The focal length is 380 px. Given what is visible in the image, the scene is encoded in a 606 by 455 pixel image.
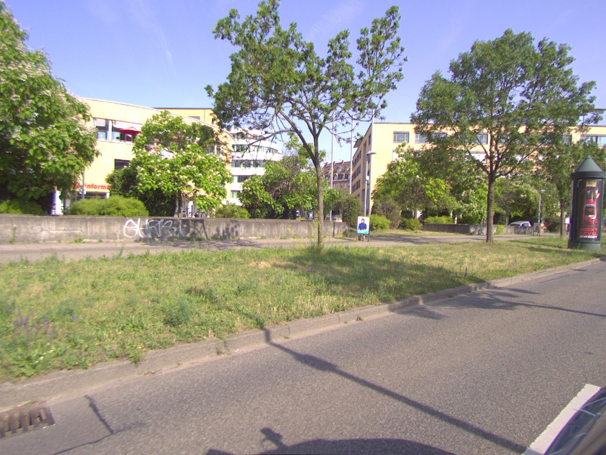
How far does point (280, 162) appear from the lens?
1010 inches

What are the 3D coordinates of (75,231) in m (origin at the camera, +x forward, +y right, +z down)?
(12.72, -7.89, 0.12)

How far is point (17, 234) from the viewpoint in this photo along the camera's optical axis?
11623 millimetres

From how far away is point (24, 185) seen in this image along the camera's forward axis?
57.1 ft

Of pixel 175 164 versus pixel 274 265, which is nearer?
pixel 274 265

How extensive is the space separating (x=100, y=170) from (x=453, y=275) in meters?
41.9

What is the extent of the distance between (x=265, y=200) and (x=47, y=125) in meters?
13.0

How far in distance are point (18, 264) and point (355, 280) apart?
6.99 m

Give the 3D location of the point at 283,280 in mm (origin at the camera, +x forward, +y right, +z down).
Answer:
(7411, -380, 991)

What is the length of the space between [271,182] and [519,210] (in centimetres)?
4026

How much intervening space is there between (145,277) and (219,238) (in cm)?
918

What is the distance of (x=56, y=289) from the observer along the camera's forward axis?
5715 mm

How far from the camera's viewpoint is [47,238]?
39.9 ft

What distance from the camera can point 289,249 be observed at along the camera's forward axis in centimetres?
1170

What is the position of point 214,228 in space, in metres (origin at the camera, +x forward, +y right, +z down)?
(16.37, -3.87, 0.04)

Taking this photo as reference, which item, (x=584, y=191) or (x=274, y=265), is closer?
(x=274, y=265)

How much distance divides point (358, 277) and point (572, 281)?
6.23m

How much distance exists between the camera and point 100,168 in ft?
135

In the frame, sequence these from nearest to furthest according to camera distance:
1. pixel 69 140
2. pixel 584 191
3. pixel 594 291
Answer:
pixel 594 291 < pixel 69 140 < pixel 584 191

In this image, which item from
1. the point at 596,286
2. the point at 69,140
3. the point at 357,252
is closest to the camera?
the point at 596,286

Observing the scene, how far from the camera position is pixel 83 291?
5980 millimetres

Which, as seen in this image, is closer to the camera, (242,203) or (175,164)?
(175,164)

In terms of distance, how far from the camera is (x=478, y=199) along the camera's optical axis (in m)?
41.3
